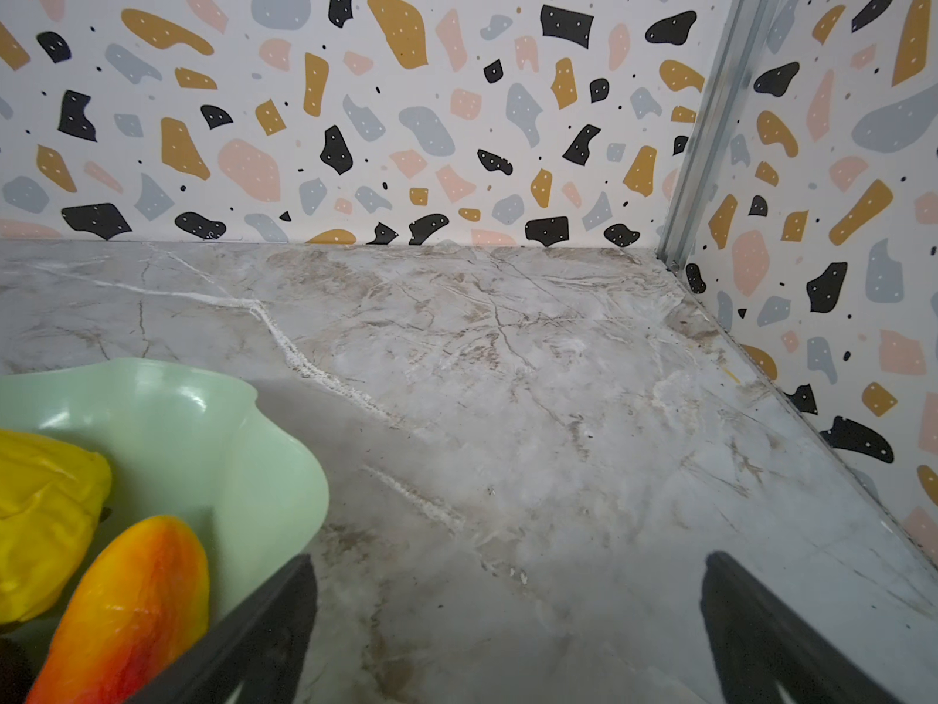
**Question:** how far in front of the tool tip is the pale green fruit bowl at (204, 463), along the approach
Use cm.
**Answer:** 7.7 cm.

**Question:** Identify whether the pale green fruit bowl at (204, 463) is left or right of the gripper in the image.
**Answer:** Left.

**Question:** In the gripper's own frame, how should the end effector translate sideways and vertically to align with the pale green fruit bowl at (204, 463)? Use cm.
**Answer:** Left: 13.6 cm and down: 3.6 cm.

